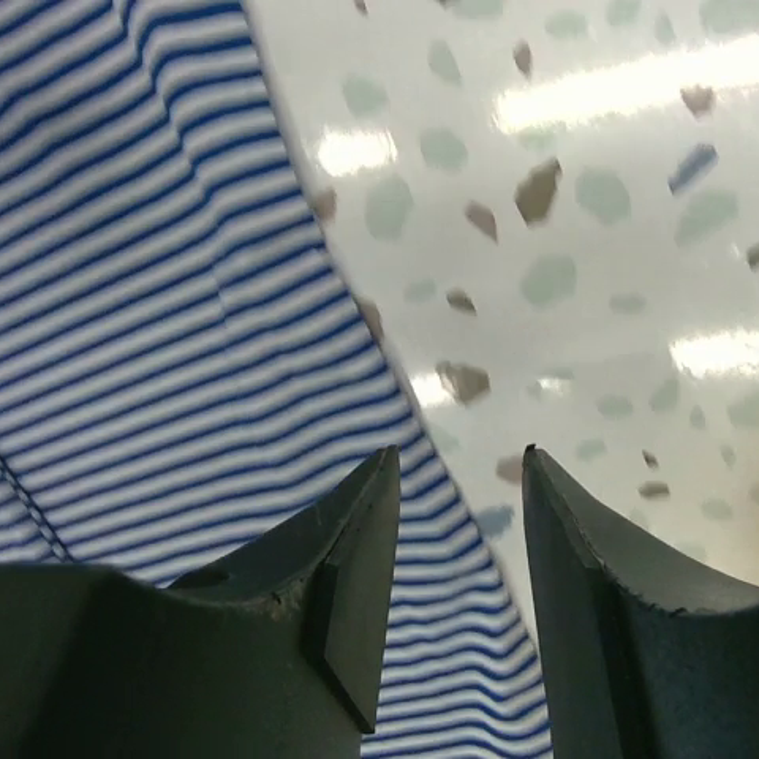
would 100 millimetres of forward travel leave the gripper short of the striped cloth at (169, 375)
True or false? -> False
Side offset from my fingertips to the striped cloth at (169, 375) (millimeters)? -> Left: 115 millimetres
